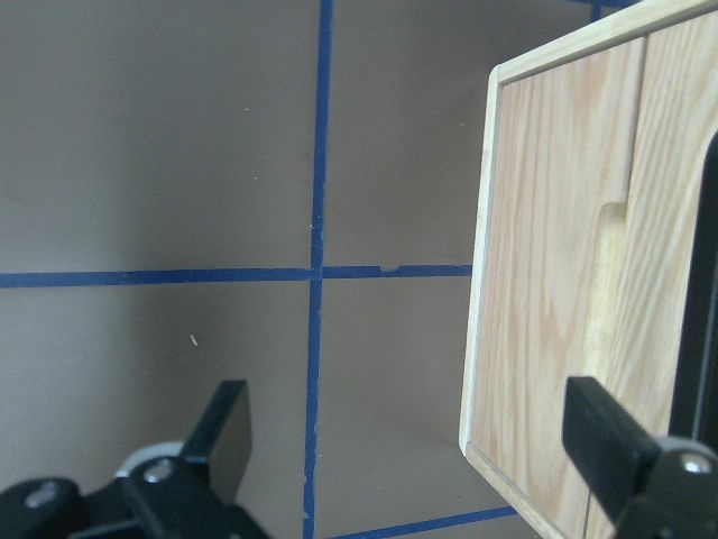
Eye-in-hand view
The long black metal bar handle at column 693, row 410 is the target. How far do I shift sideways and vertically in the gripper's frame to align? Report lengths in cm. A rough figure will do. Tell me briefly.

Go 12 cm to the right and 3 cm down.

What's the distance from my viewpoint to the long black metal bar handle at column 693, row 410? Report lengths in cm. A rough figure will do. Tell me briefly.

It's 21 cm away.

